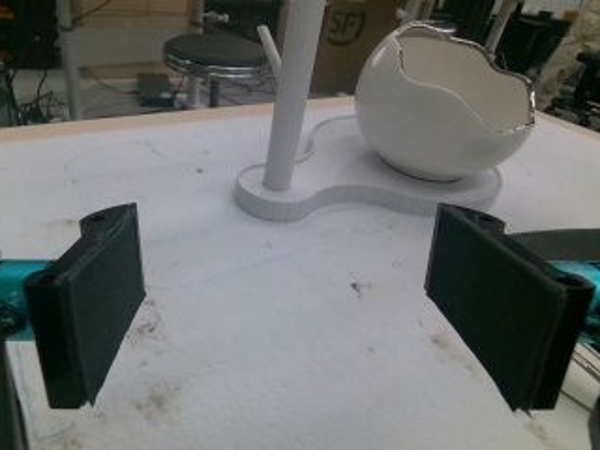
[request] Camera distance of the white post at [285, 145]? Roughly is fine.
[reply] 271 millimeters
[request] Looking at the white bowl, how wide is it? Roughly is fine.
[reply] 125 millimeters
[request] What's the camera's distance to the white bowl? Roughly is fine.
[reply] 271 millimeters
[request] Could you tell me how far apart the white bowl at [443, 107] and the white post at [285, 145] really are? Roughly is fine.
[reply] 109 millimeters
